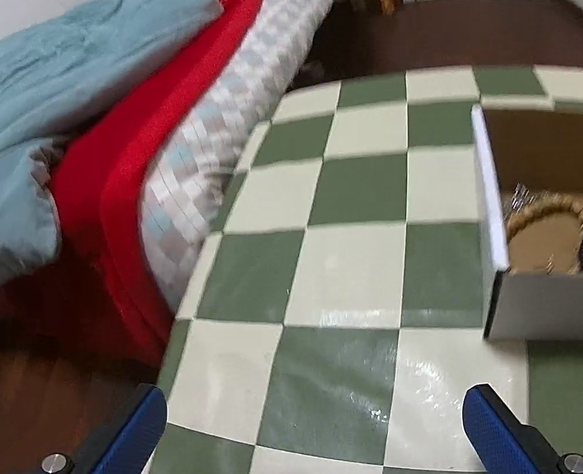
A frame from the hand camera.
Quick one: depth of the spot at pixel column 520, row 171 in metres? A rough figure will do.
Answer: 0.21 meters
Quick one: depth of the spot at pixel column 320, row 326 in metres? A rough figure will do.
Answer: 0.22 meters
Quick one: depth of the checkered tabletop at pixel column 340, row 247 in metres? A rough figure will do.
Answer: 0.25 meters
